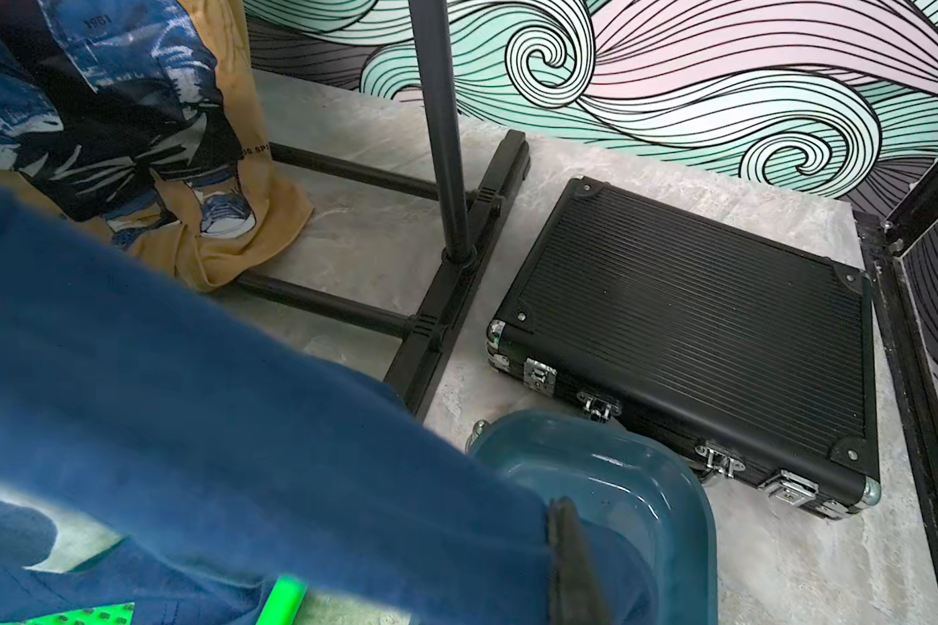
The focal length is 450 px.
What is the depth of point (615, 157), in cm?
58.6
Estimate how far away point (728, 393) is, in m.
0.338
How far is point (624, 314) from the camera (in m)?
0.375
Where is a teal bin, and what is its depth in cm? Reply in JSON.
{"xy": [626, 480], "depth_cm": 33.4}
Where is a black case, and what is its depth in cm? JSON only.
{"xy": [675, 323], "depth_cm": 37.2}
